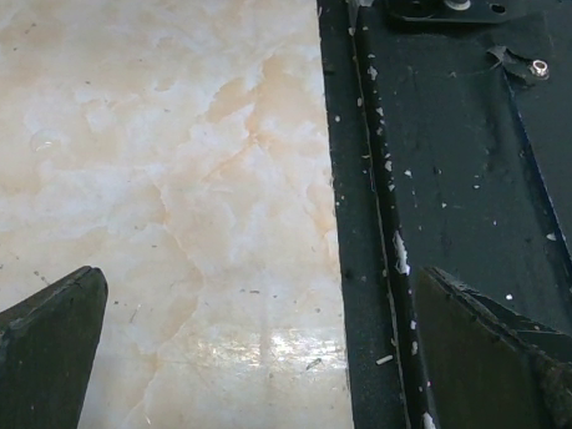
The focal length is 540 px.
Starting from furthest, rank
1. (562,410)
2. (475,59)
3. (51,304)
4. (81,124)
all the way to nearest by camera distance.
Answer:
(475,59), (81,124), (51,304), (562,410)

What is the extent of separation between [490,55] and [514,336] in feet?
0.648

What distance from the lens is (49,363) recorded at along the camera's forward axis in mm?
109

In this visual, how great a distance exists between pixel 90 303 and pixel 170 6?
186 mm

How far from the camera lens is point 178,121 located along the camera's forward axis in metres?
0.228

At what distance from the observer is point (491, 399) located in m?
0.102

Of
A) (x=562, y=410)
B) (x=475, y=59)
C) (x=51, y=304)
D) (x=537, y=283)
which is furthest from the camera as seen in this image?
(x=475, y=59)

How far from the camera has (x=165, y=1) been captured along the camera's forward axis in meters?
0.270

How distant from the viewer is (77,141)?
0.715 feet

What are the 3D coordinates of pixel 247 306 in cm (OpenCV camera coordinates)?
(-1.4, 3.2, 18.6)

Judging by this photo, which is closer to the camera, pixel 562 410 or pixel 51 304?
pixel 562 410

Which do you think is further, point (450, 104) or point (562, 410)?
point (450, 104)

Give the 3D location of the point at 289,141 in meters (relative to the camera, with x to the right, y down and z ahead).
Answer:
(0.001, -0.031, 0.228)

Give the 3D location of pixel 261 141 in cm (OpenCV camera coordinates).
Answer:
(-1.1, -3.1, 22.7)

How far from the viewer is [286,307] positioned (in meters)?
0.187

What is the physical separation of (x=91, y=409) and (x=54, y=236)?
6.6 centimetres

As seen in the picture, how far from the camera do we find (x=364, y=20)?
0.270 m

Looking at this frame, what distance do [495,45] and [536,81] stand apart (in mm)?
27

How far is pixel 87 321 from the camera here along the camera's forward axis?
133 mm

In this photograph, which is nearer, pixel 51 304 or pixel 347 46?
pixel 51 304

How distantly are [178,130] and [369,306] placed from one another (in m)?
0.106

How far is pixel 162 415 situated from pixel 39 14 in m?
0.205

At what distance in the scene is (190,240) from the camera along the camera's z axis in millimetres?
198
